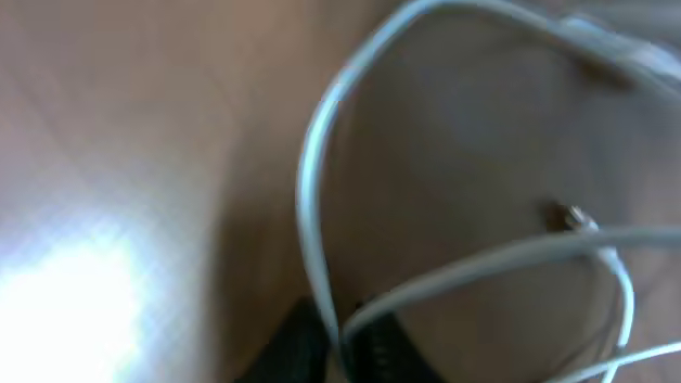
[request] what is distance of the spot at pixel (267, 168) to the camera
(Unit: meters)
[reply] Roughly 0.097 m.
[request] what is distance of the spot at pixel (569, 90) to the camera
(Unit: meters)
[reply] Roughly 0.122 m.
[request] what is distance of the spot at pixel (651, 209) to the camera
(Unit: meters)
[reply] Roughly 0.138 m.
